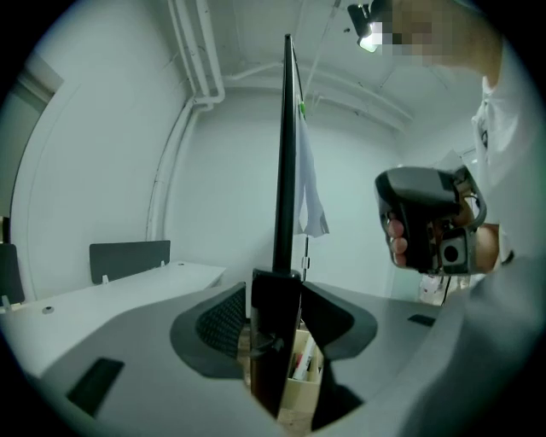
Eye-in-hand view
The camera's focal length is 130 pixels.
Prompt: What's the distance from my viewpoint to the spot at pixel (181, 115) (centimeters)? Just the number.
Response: 103.1

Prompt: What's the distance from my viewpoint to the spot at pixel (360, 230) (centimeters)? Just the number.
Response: 154.8

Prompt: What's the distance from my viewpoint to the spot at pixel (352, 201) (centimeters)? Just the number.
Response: 156.6

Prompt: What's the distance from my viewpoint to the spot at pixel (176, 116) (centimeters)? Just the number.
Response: 100.2

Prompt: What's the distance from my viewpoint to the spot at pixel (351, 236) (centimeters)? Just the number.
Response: 152.7

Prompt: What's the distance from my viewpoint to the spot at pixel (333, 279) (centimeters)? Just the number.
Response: 146.6

